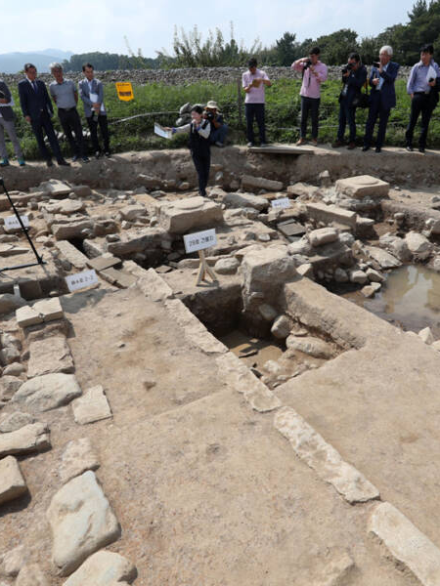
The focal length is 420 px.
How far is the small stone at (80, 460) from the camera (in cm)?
243.8
